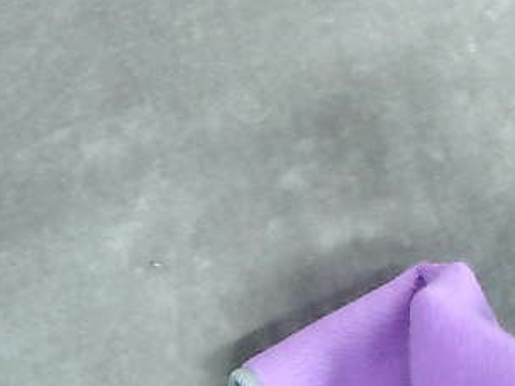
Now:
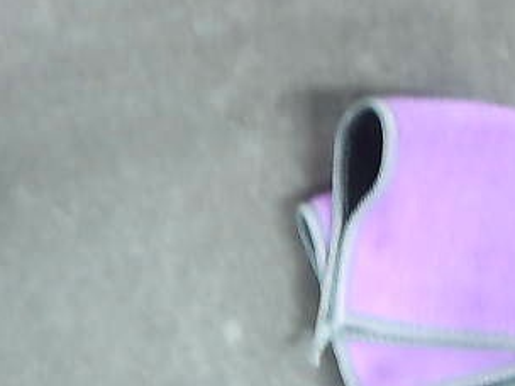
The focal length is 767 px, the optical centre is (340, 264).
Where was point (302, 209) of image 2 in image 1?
[235, 374]
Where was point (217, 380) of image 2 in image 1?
out of view
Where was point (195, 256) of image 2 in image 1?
out of view
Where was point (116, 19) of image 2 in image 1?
out of view
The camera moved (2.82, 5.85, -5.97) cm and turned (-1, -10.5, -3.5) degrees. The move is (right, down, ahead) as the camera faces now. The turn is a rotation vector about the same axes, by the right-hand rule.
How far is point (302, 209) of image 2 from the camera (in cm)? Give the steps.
Same point in image 1: (235, 374)
Lens distortion: small
Corrected for the turn = (235, 374) rotated by (1, 10.5, 3.5) degrees = (370, 357)
Parallax in y = 357 - 209 = 148 px
Pixels from centre = 357 - 264 = 93 px
Depth = (focal length * move down - pixels from centre * move ahead) / parallax = (767 * 5.85 - 93 * (-5.97)) / 148 = (4486.95 - (-555.21)) / 148 = 5042.16 / 148 = 34.1 cm
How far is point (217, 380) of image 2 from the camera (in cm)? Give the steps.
Same point in image 1: out of view, so can't triangulate
Depth ≈ 33.4 cm
